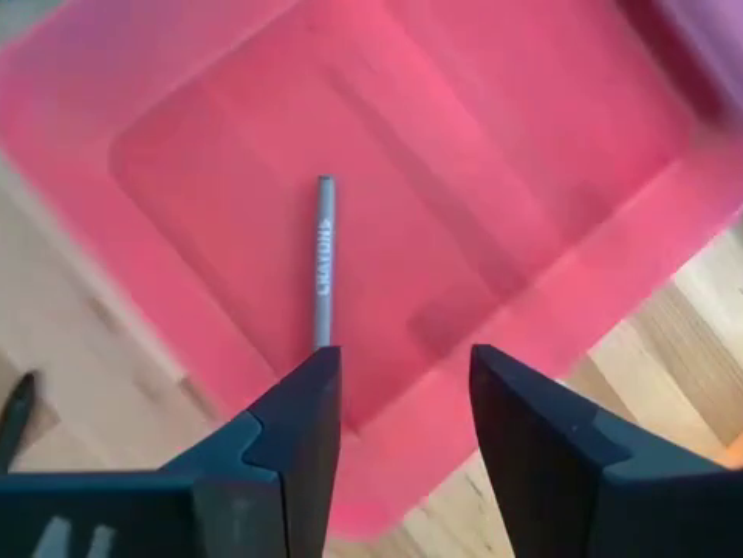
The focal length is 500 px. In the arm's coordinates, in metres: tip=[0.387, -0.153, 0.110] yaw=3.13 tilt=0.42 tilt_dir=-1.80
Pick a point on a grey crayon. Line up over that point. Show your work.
Grey crayon: pixel (328, 188)
Where the gripper would land: (363, 333)
Error right in the image ≈ -0.016 m
Error up in the image ≈ 0.064 m
Image right, in the arm's axes = (cos(yaw), sin(yaw)) = (cos(3.13), sin(3.13)) = (-1.000, 0.012)
Image up, in the arm's axes = (-sin(yaw), cos(yaw)) = (-0.012, -1.000)
Move = error right × image right + error up × image up = -0.016 × (-1.000, 0.012) + 0.064 × (-0.012, -1.000) = (0.015, -0.064) m
Goal = tip + move = (0.387, -0.153) + (0.015, -0.064) = (0.402, -0.217) m
Distance to move = √(0.015² + (-0.064)²) = 0.066 m
Lined up before moving (within 0.02 m)? 0.066 ≥ 0.02, so no
